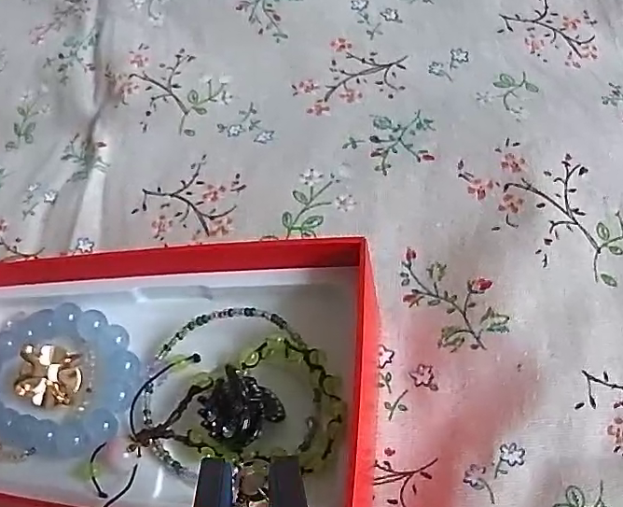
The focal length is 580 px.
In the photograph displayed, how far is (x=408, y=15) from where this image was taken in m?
0.297

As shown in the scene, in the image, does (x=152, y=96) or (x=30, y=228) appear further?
(x=152, y=96)

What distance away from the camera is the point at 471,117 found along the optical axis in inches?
10.21

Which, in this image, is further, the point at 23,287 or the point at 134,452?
the point at 23,287

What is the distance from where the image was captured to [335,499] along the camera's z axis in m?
0.151

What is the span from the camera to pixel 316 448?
0.162m

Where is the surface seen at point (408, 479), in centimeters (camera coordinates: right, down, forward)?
(3.6, 7.8, 18.9)

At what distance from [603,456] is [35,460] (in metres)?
0.201

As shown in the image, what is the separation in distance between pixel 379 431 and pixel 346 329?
50mm

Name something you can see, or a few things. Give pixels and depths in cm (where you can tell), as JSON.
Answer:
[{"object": "dark charm", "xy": [242, 400], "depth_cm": 16.9}, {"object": "red box", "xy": [367, 389], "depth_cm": 16.2}, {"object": "blue bead bracelet", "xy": [60, 324]}]

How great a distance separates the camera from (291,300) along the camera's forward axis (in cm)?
18.9

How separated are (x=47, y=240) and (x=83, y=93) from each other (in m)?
0.105

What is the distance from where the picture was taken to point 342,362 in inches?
6.78

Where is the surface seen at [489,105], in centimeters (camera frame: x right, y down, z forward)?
(8.6, -7.2, 26.1)

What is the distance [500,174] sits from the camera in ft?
0.787

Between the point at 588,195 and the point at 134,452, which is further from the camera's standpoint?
the point at 588,195

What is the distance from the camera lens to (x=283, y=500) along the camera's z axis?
0.322ft

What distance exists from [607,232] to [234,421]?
0.543 ft
